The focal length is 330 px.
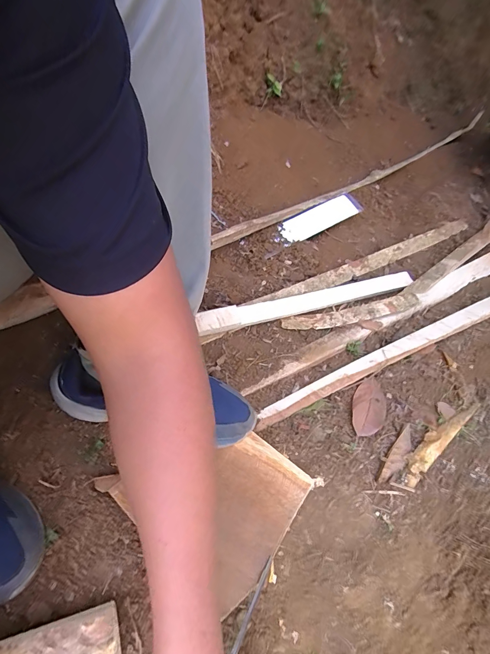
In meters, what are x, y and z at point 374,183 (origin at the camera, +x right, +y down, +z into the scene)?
(0.394, -0.436, 1.002)

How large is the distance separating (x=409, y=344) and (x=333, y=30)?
108.3 cm

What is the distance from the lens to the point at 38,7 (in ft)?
0.54

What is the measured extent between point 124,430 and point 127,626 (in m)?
0.29

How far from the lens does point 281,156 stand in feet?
2.98

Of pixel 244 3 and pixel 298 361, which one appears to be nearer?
pixel 298 361

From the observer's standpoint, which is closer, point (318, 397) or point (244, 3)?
point (318, 397)

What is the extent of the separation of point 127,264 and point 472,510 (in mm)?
596

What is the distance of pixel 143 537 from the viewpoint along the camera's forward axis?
238 millimetres

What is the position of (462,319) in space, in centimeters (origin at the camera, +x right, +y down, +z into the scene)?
(45.6, -1.5, 69.3)

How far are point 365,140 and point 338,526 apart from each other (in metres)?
1.12

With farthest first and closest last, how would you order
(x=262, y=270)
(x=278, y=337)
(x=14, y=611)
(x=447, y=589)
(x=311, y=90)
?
1. (x=311, y=90)
2. (x=262, y=270)
3. (x=278, y=337)
4. (x=447, y=589)
5. (x=14, y=611)

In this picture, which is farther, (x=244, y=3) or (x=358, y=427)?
(x=244, y=3)

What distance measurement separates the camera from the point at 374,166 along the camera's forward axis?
3.484ft

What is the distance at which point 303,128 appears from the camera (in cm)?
100.2

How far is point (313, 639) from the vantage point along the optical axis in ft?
1.29

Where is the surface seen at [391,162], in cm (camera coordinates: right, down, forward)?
(49.1, -55.2, 110.7)

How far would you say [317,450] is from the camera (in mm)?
524

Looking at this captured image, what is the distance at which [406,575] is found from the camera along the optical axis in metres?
0.44

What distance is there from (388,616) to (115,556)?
0.35m

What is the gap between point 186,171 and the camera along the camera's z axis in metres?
0.30

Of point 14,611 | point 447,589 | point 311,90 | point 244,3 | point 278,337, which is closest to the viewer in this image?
point 14,611

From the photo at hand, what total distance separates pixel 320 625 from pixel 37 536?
35.3 cm
